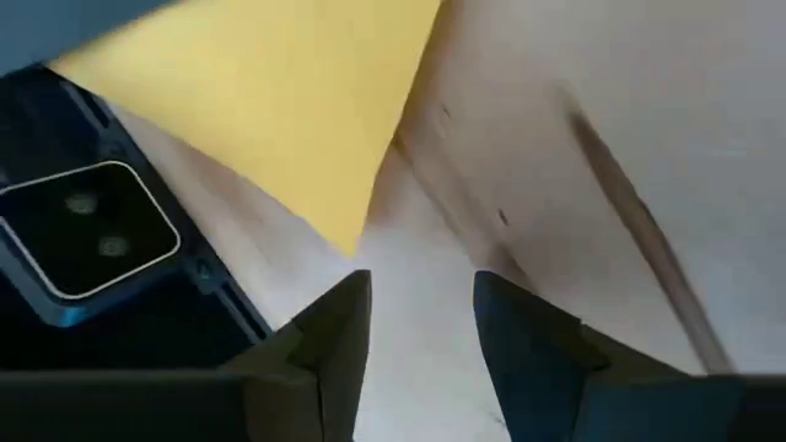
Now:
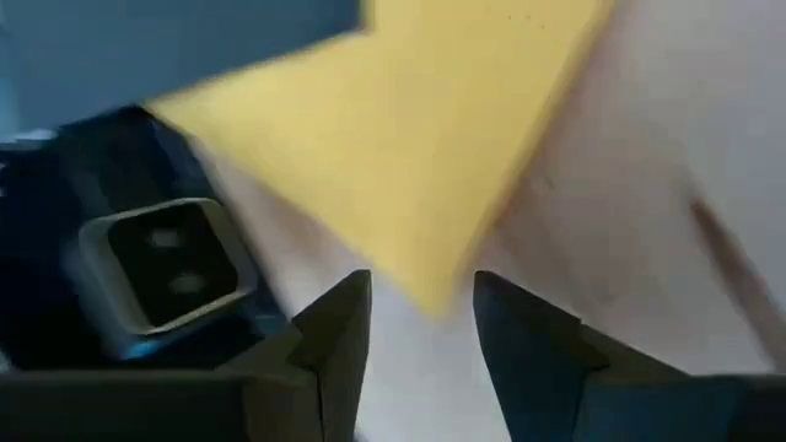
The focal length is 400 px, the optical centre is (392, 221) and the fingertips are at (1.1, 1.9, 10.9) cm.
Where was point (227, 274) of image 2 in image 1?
[161, 235]
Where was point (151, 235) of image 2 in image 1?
[66, 201]
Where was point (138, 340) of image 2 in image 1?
[68, 305]
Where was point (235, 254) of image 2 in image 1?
[171, 216]
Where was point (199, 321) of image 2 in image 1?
[134, 280]
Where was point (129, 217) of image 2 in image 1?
[32, 185]
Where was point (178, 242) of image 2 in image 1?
[96, 207]
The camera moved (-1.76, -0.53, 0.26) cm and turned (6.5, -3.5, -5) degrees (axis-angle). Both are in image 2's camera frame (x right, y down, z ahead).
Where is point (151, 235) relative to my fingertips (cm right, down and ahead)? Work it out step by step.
Same point in image 1: (66, 201)
Lens distortion: small
With the camera's turn undone = (66, 201) rotated by (-6.5, 3.5, 5) degrees = (107, 220)
Shift in x = 107 - 151 = -44 px
Pixels from centre = 107 - 392 = -285 px
Depth = (focal length * move right - pixels from centre * move ahead) / shift = (400 * (-1.76) - (-285) * 0.26) / (-44) = (-704 - (-74.1)) / (-44) = -629.9 / (-44) = 14.3 cm
Right of the camera = (x - centre x) * depth / focal length = (151 - 392) * 14.3 / 400 = -8.6 cm
Down from the camera = (y - centre y) * depth / focal length = (235 - 221) * 14.3 / 400 = 0.5 cm
Offset = (right, down, depth) - fingertips = (-8.6, 0.5, 14.3) - (1.1, 1.9, 10.9) = (-9.7, -1.4, 3.4) cm
Is that point where the fingertips would close? no
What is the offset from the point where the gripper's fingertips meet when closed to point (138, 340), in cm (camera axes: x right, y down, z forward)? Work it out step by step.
Same point in image 1: (68, 305)
Lens distortion: small
With the camera's turn undone = (68, 305) rotated by (-6.5, 3.5, 5) degrees = (91, 321)
Shift in x = 91 - 138 = -47 px
Pixels from centre = 91 - 392 = -301 px
Depth = (focal length * move right - pixels from centre * move ahead) / shift = (400 * (-1.76) - (-301) * 0.26) / (-47) = (-704 - (-78.26)) / (-47) = -625.74 / (-47) = 13.3 cm
Right of the camera ~ -8.6 cm
Down from the camera ~ 4.0 cm
Offset = (right, down, depth) - fingertips = (-8.6, 4.0, 13.3) - (1.1, 1.9, 10.9) = (-9.7, 2.1, 2.4) cm
Is that point where the fingertips would close? no
